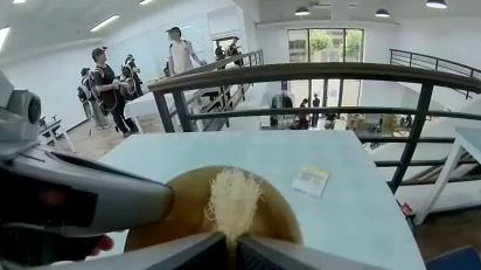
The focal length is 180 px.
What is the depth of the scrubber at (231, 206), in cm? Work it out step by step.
Real span ~ 3.0 cm
Edge pixels: (209, 199), (254, 214)
Span in pixels = sqrt((254 - 209)**2 + (214 - 199)**2) = 47 px
Depth = focal length * real span / span in pixels = 180 * 3.0 / 47 = 11.5 cm
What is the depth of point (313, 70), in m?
0.723
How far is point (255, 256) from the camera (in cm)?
8.2
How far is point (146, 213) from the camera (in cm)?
10.4
